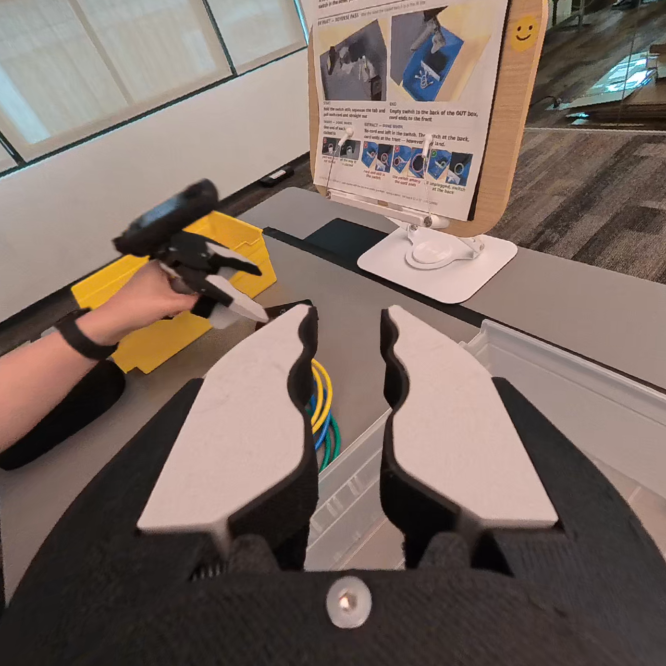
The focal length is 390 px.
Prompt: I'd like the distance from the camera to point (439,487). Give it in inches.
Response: Its depth is about 3 inches.

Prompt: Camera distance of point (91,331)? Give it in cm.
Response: 45 centimetres from the camera.

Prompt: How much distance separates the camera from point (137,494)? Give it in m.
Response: The camera is 0.07 metres from point (137,494).

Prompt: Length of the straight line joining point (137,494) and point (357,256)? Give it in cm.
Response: Close to 64 centimetres.

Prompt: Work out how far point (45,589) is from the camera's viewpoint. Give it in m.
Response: Close to 0.06 metres.

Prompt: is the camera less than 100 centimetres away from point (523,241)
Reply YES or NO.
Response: NO

